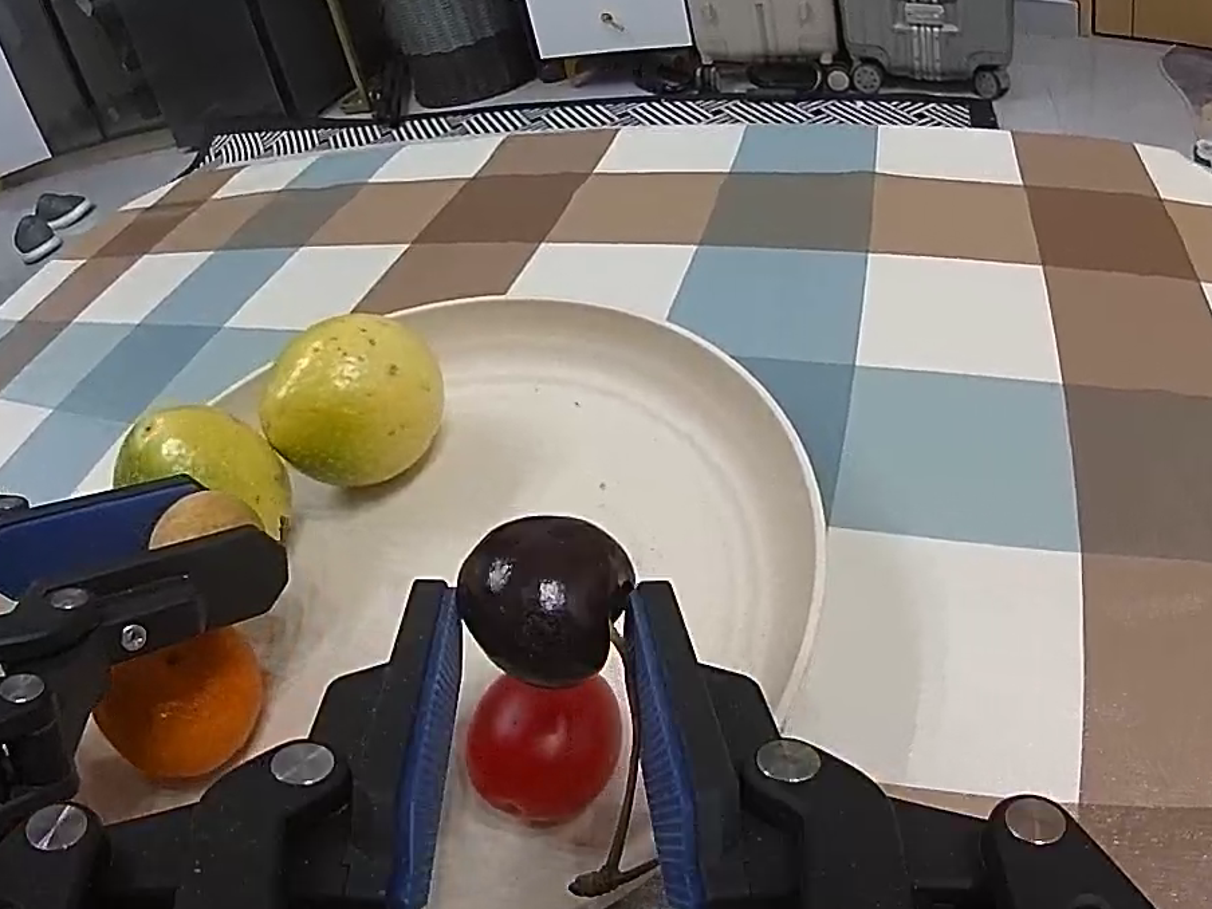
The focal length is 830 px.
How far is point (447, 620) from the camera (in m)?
0.111
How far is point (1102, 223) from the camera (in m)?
0.260
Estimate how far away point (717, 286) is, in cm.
28.1
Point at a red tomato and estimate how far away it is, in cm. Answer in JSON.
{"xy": [540, 754], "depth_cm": 13.8}
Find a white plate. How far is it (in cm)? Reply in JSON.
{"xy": [616, 420], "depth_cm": 23.1}
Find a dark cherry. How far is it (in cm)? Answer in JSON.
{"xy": [540, 590], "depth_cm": 11.5}
